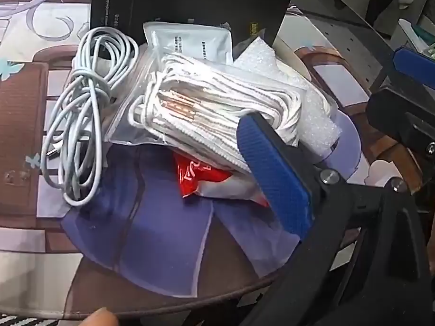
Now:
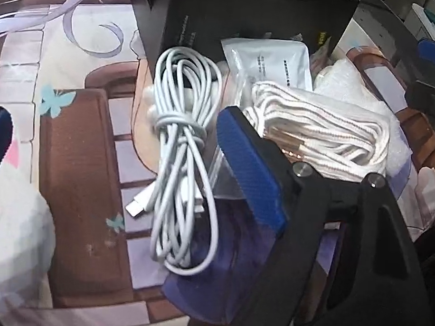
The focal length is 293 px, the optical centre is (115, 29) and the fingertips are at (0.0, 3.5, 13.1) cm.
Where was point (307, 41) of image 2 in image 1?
[232, 29]
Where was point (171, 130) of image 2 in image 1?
[76, 81]
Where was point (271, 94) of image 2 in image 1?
[174, 61]
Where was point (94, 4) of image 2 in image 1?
[56, 2]
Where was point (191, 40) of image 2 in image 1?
[115, 21]
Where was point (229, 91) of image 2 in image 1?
[143, 62]
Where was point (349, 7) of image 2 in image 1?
[282, 0]
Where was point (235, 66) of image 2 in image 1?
[152, 43]
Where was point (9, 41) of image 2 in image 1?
out of view
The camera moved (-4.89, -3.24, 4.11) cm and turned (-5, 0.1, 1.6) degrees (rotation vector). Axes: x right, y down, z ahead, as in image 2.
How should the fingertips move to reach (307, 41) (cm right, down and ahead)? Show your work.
Match in image 1: (232, 29)
Lens distortion: too large to triangulate
Depth by eye ≈ 20.2 cm
Right of the camera ≈ 15.6 cm
Down from the camera ≈ 1.0 cm
Offset = (right, down, depth) - fingertips = (15.6, 1.0, 20.2) - (0.0, 3.5, 13.1) = (15.6, -2.5, 7.1) cm
Between the fingers? no
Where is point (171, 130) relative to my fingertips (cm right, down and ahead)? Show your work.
Match in image 1: (76, 81)
Lens distortion: small
With the camera's turn undone = (76, 81) rotated by (5, -0.1, -1.6) degrees = (77, 56)
Disparity in x = 77 - 171 = -94 px
Pixels from centre = 77 - 115 = -38 px
Depth = (focal length * move right - pixels from centre * move ahead) / disparity = (293 * (-4.89) - (-38) * 4.11) / (-94) = (-1432.77 - (-156.18)) / (-94) = -1276.59 / (-94) = 13.6 cm
Right of the camera ≈ 2.7 cm
Down from the camera ≈ 4.9 cm
Offset = (right, down, depth) - fingertips = (2.7, 4.9, 13.6) - (0.0, 3.5, 13.1) = (2.7, 1.4, 0.5) cm
Between the fingers? maybe
